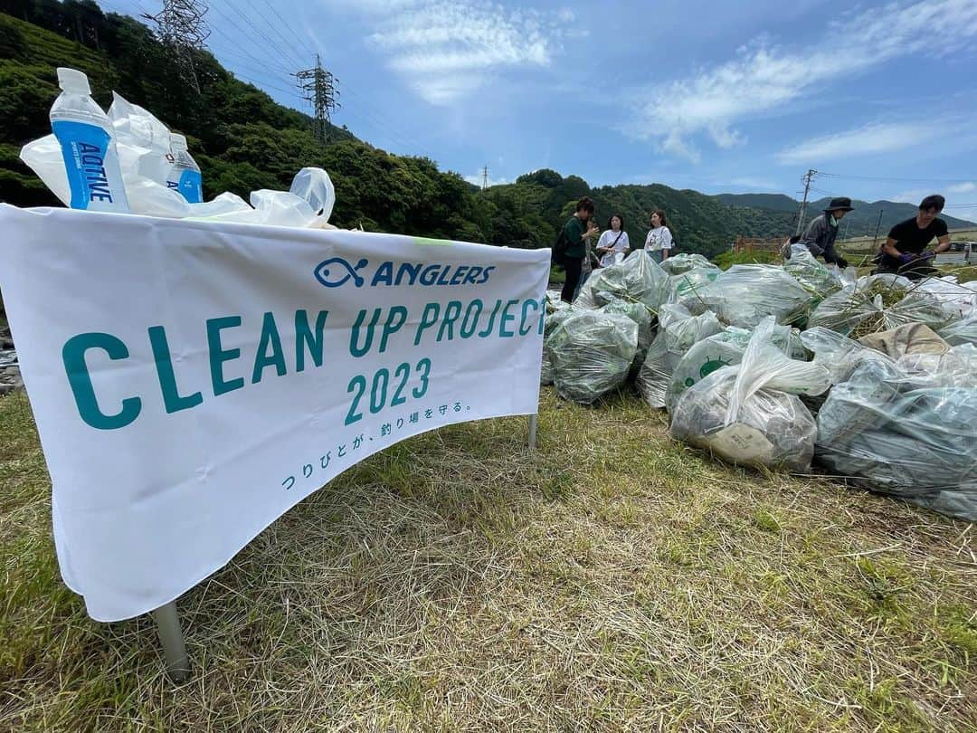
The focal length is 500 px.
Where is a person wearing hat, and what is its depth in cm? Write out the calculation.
Position in the image: (915, 242)
Edges: (893, 271), (945, 199)
Apparent size = sqrt((945 - 893)**2 + (271 - 199)**2) = 89 px
Real size ~ 75.6 cm
Distance = focal length * real size / apparent size = 500 * 75.6 / 89 = 424.7 cm
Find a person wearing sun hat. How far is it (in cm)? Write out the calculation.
Position in the image: (828, 232)
Edges: (820, 256), (839, 196)
Apparent size = sqrt((839 - 820)**2 + (256 - 196)**2) = 63 px
Real size ~ 61.5 cm
Distance = focal length * real size / apparent size = 500 * 61.5 / 63 = 488.1 cm
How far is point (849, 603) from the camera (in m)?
1.712
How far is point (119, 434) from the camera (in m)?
1.171
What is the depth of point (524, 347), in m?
2.460
